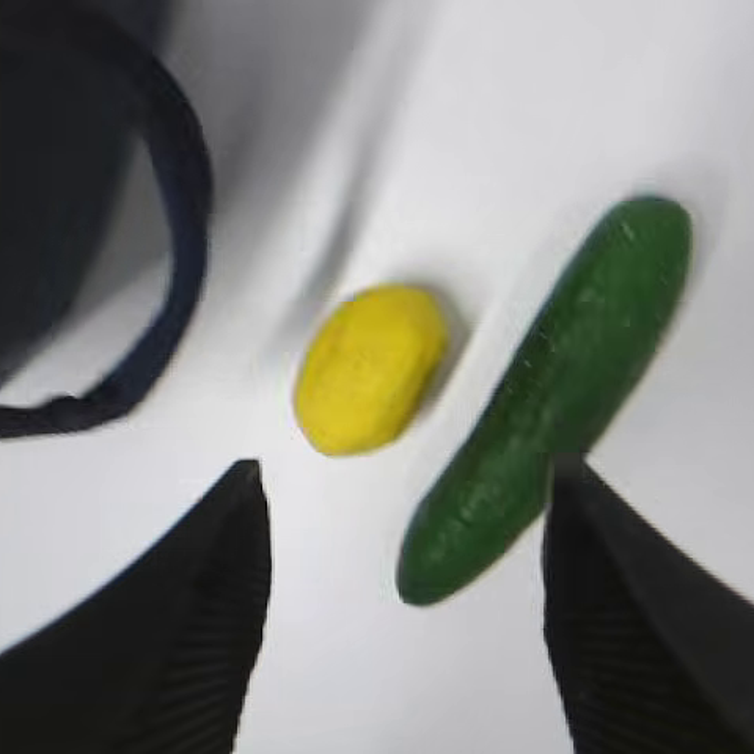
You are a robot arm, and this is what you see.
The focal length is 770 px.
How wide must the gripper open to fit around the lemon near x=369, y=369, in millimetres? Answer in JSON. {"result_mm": 45}
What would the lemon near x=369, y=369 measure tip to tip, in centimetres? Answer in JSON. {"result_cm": 6.8}
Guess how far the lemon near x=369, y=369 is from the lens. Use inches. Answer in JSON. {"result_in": 10.4}
